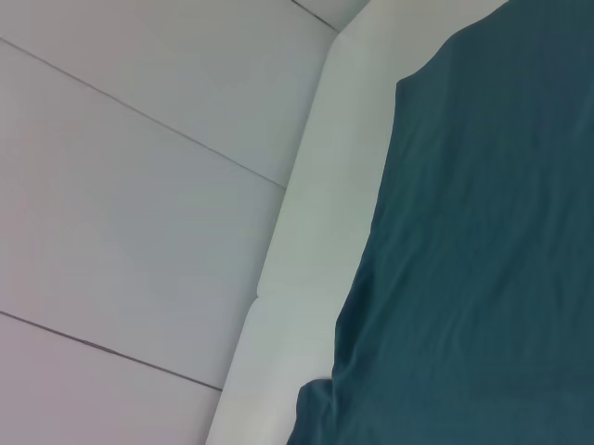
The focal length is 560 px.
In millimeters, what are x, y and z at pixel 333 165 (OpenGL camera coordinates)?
(48, 93, -876)

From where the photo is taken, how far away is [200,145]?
979 mm

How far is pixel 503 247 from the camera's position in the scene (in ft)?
1.53

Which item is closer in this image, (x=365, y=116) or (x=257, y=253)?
(x=365, y=116)

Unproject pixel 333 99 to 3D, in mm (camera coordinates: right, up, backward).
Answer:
(55, 226, -1013)

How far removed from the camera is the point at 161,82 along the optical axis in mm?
971

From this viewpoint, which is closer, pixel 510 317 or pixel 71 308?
pixel 510 317

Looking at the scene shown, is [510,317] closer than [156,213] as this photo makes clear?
Yes

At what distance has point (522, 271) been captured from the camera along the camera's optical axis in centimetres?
43.9

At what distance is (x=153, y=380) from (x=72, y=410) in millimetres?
118

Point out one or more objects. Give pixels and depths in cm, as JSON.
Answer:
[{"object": "shirt", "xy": [473, 259], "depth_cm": 49.5}]

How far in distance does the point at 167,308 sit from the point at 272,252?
0.19 meters

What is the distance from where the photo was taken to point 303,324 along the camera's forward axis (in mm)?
732

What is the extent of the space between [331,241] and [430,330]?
0.912ft

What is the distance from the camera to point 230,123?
1012 mm

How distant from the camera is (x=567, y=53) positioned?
19.84 inches

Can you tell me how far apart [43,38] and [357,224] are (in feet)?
1.95

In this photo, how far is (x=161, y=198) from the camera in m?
0.93
